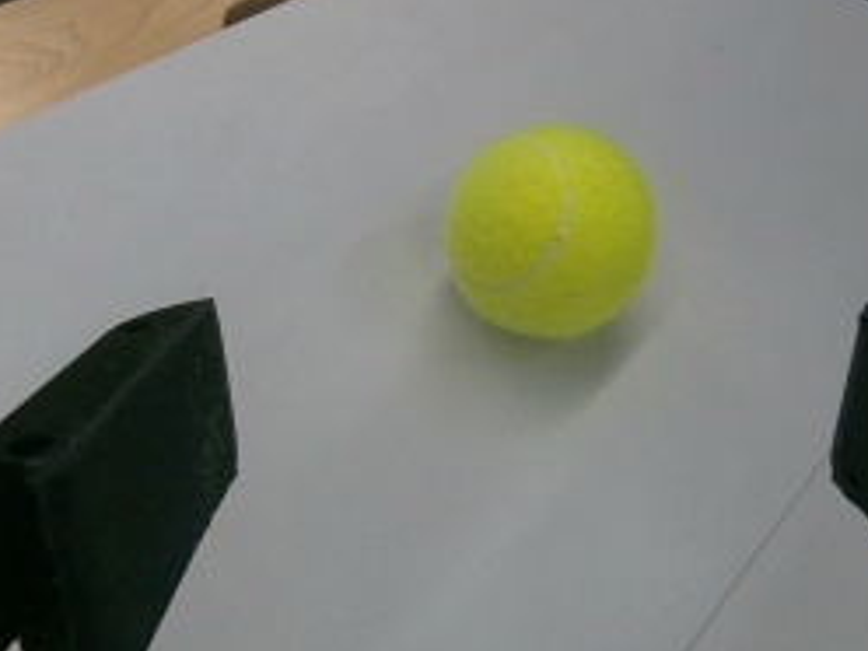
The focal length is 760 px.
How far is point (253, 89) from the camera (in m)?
0.31
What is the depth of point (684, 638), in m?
0.21
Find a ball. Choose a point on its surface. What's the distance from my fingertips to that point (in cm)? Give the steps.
Where the fingertips would meet: at (519, 376), depth ≈ 10.8 cm
Ball: at (551, 229), depth ≈ 21.3 cm
Forward = object depth - fingertip depth = 21.3 - 10.8 = 10.5 cm
Right of the fingertips ≈ 1.4 cm
Down from the fingertips ≈ -4.6 cm
Straight-line distance = √(forward² + right² + down²) = √(10.5² + 1.4² + (-4.6)²) = 11.5 cm
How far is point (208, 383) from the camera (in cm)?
9.5
